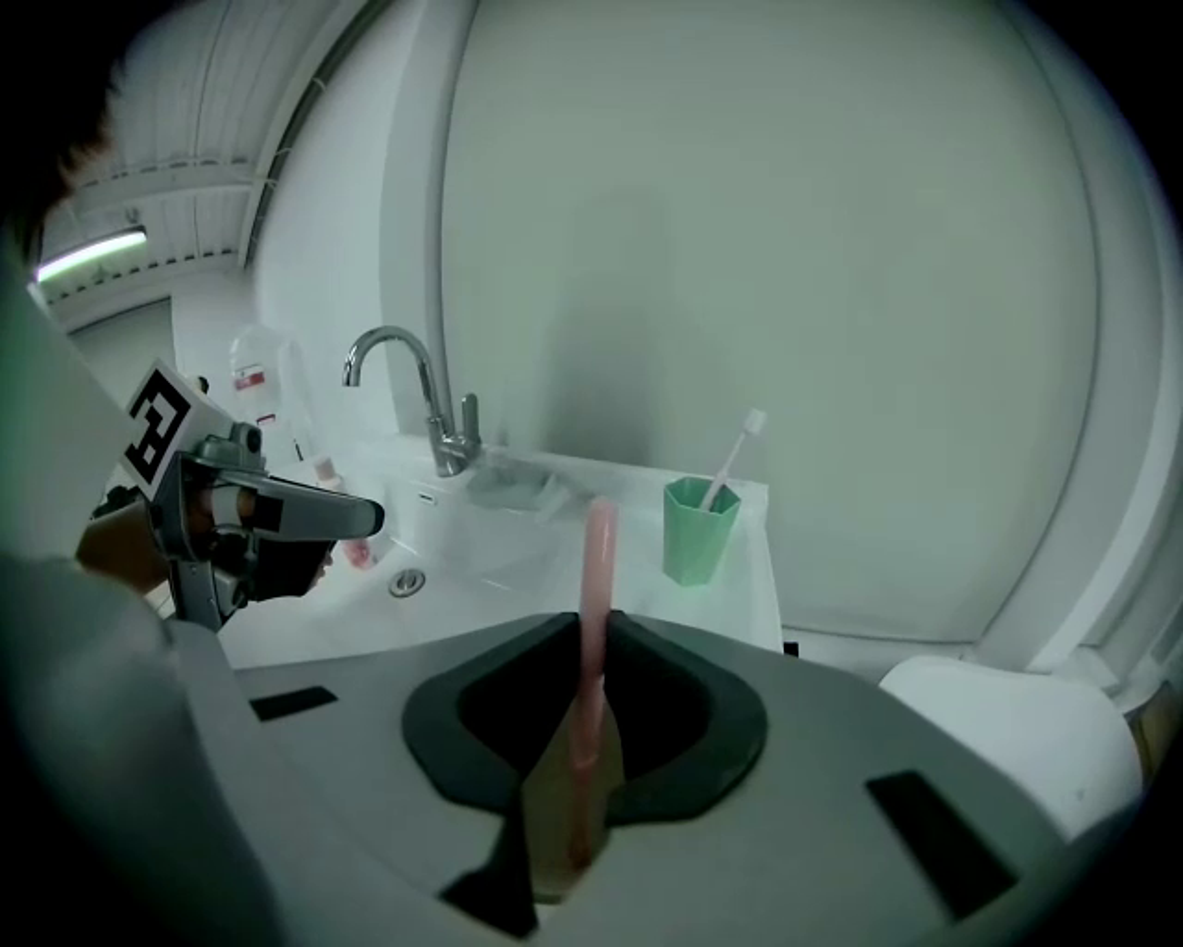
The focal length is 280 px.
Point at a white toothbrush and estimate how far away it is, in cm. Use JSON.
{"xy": [753, 422], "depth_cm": 23.9}
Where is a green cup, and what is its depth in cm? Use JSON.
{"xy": [695, 537], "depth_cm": 23.4}
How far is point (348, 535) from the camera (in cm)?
13.8
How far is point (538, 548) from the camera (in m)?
0.361
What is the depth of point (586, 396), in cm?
53.3
